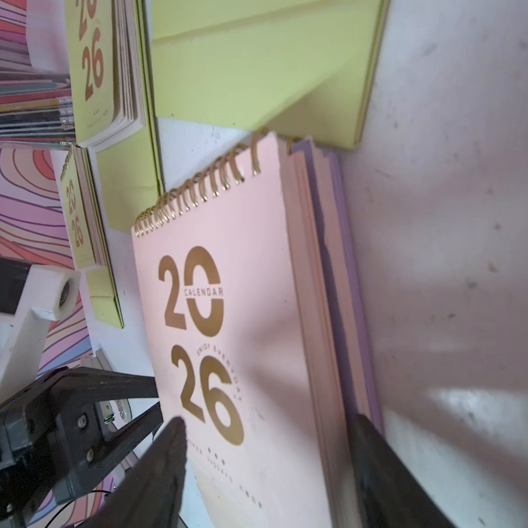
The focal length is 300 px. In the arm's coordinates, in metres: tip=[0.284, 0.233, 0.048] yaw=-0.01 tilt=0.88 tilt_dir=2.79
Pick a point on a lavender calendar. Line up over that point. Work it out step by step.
Lavender calendar: at (348, 297)
Spot straight below the gripper: (282, 425)
Gap right in the picture ≈ 0.009 m
Gap up in the picture ≈ 0.039 m
Picture right, in the arm's axes = (cos(yaw), sin(yaw)) = (cos(-0.01), sin(-0.01)) = (1.000, -0.010)
Picture up, in the arm's axes = (-sin(yaw), cos(yaw)) = (0.010, 1.000)
Move = gap right * picture right + gap up * picture up = 0.009 * (1.000, -0.010) + 0.039 * (0.010, 1.000) = (0.009, 0.039) m
Target = tip + move = (0.284, 0.233) + (0.009, 0.039) = (0.293, 0.272) m
Length of the move = sqrt(0.009^2 + 0.039^2) = 0.040 m
Lined up before moving (within 0.02 m)? 0.040 >= 0.02, so no
